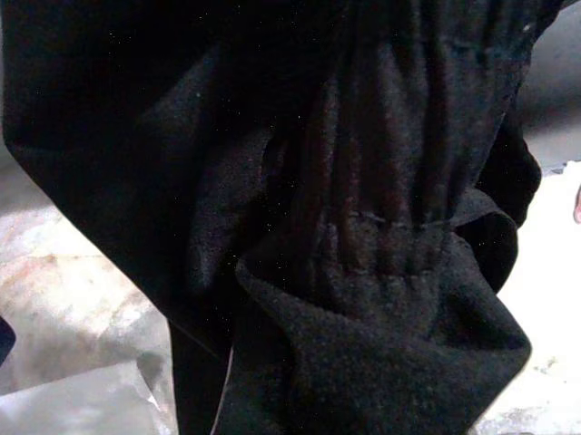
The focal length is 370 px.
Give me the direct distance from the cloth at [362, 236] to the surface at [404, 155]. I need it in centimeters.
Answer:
Approximately 1.4 cm.
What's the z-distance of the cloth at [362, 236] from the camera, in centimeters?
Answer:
That's 6.0 cm.
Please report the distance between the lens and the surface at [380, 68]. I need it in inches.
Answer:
Looks like 2.3 in.
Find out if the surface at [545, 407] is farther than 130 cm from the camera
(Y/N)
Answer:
N
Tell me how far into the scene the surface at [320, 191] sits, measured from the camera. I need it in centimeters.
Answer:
6.2 cm from the camera.
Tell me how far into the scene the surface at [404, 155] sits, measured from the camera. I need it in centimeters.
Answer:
I'd estimate 5.8 cm.
